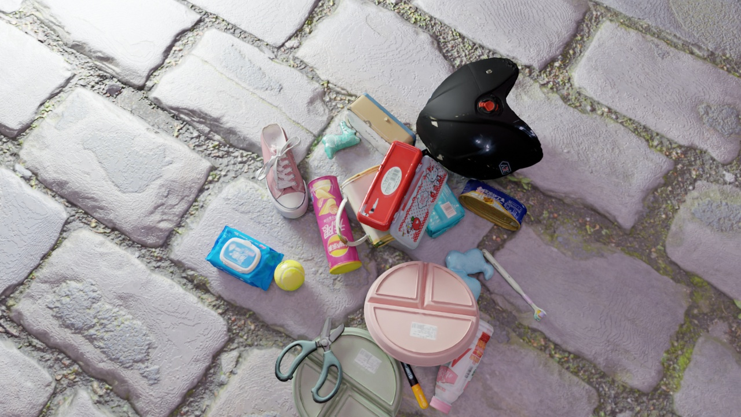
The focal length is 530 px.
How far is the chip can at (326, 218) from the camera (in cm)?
116.5
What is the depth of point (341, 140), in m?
1.242
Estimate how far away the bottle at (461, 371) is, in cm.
107.4
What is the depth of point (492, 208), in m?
1.151
